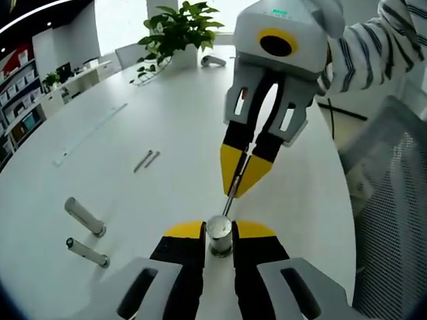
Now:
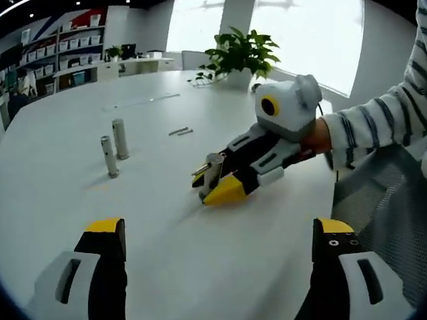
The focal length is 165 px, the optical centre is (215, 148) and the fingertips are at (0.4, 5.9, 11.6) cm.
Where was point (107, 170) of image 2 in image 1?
[95, 263]
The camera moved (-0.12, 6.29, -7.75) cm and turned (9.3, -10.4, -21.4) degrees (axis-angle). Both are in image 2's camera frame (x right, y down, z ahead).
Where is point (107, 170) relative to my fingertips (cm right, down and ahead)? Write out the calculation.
Same point in image 1: (95, 263)
Lens distortion: too large to triangulate
Depth by eye ~ 21.7 cm
Right of the camera ~ -16.9 cm
Down from the camera ~ 3.4 cm
Offset = (right, down, depth) - fingertips = (-16.9, 3.4, 21.7) - (0.4, 5.9, 11.6) = (-17.3, -2.5, 10.1) cm
Between the fingers? no
